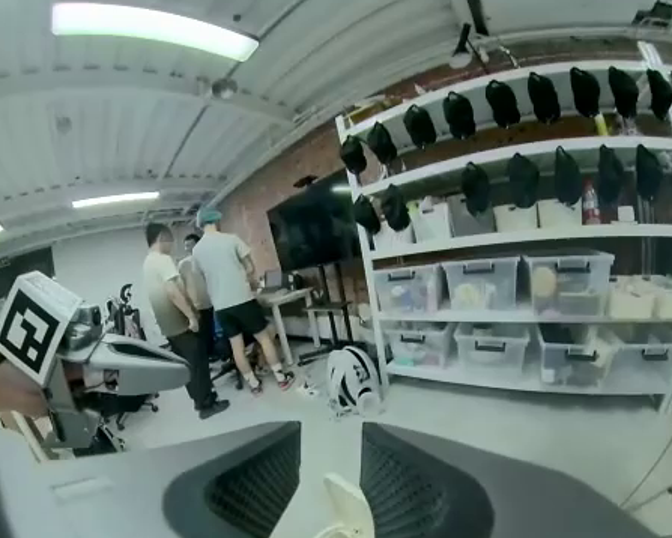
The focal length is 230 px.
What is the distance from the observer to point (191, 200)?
13.623ft

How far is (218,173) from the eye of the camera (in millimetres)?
3765

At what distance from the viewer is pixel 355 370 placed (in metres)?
1.35

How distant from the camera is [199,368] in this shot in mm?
1574

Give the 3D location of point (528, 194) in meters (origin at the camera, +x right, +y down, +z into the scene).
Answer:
(0.919, -0.398, 0.912)

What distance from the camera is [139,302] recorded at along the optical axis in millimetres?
3830

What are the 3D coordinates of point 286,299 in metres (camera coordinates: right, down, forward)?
(-0.541, 0.327, 2.416)

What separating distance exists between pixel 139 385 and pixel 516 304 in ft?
5.01

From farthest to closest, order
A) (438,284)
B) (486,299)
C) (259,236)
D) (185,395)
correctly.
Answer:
(259,236), (185,395), (438,284), (486,299)

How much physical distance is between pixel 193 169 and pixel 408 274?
374.6cm

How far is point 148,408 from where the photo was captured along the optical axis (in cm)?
166.9

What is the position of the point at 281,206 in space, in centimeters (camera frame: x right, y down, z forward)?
(-55.6, -65.7, 234.3)

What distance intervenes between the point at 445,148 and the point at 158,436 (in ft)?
10.86

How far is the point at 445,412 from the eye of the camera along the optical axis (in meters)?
1.16

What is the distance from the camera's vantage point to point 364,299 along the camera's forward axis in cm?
242.1

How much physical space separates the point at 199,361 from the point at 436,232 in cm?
202.1

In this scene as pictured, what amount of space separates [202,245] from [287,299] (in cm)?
106.2

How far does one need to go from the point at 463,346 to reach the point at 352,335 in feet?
4.44

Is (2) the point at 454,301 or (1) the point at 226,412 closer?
(2) the point at 454,301

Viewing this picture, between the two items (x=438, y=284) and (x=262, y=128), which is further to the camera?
(x=262, y=128)

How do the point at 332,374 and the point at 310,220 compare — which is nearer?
the point at 332,374

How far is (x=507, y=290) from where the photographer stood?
1.07 metres

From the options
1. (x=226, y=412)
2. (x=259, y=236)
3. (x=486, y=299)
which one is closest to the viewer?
(x=486, y=299)
